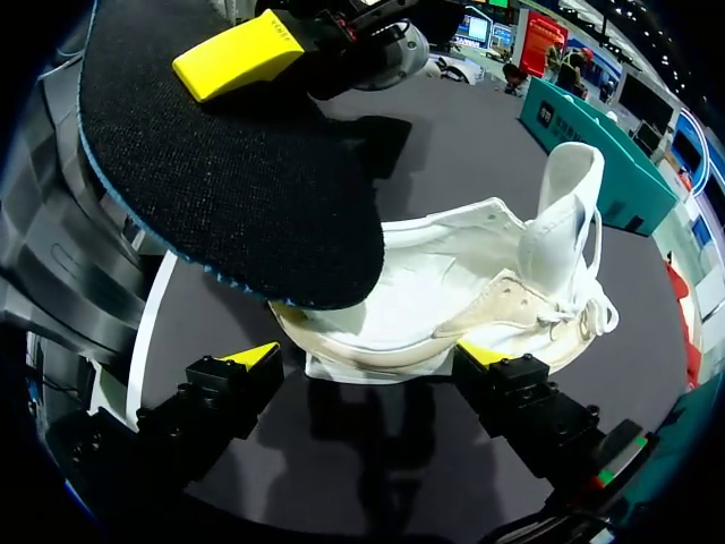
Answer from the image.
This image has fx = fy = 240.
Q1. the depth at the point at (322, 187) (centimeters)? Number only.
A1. 8.6

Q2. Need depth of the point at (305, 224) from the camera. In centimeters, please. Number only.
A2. 7.4

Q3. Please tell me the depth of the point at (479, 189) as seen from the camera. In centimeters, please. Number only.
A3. 28.9

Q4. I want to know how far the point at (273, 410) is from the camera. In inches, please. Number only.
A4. 6.2

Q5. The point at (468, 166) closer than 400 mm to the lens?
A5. yes

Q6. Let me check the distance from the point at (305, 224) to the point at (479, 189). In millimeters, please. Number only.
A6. 289

